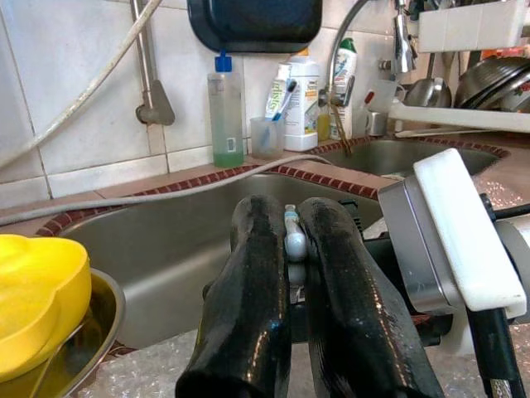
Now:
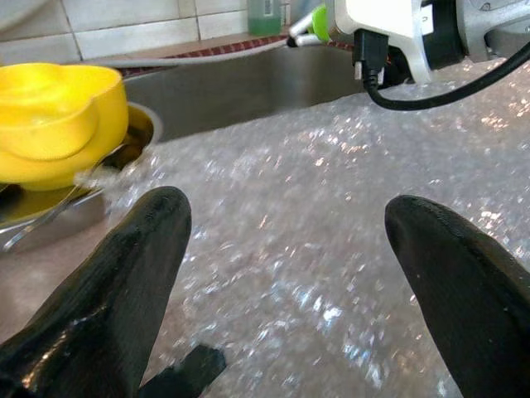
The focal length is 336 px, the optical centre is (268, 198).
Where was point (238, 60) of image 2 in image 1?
[204, 192]
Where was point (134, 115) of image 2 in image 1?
[96, 282]
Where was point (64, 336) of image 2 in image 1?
on the gripper
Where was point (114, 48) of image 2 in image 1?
[85, 186]
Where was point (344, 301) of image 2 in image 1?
out of view
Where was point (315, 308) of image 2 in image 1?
out of view
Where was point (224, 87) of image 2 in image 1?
[191, 217]
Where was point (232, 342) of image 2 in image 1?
out of view
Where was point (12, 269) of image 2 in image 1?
out of view
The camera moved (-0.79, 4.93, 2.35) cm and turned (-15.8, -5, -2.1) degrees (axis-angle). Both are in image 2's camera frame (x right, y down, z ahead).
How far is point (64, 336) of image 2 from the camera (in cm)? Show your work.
Same point in image 1: it moves with the camera, so can't triangulate
Estimated depth ≈ 5.3 cm
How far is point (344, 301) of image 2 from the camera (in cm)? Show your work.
Same point in image 1: out of view, so can't triangulate
Estimated depth ≈ 11.8 cm
